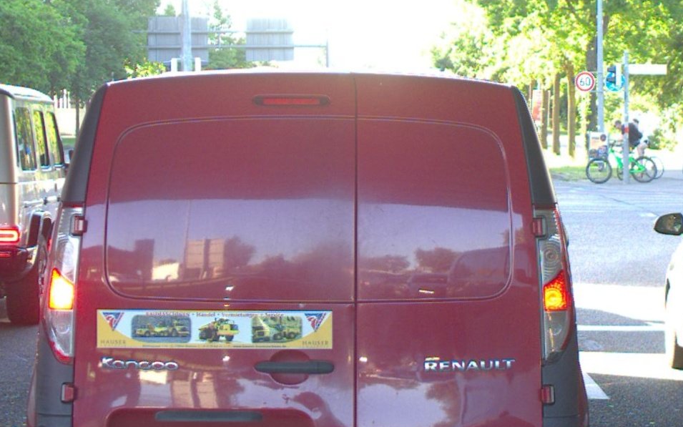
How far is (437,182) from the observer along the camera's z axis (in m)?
7.30

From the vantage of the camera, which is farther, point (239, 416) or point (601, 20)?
point (601, 20)

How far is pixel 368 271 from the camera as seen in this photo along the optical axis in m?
7.28

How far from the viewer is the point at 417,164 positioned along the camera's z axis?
7.32m

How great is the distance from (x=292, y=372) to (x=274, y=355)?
89mm

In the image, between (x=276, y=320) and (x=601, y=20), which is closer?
(x=276, y=320)

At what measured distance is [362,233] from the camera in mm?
7301

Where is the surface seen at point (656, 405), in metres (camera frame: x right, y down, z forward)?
(1.89, 1.14, 14.66)

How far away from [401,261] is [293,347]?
0.41 metres

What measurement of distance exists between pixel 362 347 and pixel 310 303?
21 cm

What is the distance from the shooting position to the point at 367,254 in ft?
23.9

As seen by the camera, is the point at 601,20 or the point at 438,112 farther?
the point at 601,20

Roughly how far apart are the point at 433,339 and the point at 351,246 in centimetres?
37

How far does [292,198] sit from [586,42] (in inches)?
2814

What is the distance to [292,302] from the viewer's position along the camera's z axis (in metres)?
7.29

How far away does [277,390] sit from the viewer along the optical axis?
7290mm

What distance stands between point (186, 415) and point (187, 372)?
134mm

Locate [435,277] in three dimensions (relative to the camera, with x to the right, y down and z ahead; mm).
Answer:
(278, 190, 7288)

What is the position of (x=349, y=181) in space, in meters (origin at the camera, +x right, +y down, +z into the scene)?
(0.02, -0.09, 7.30)

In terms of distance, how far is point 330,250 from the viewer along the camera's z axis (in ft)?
23.8

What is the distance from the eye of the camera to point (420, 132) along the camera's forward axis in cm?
736
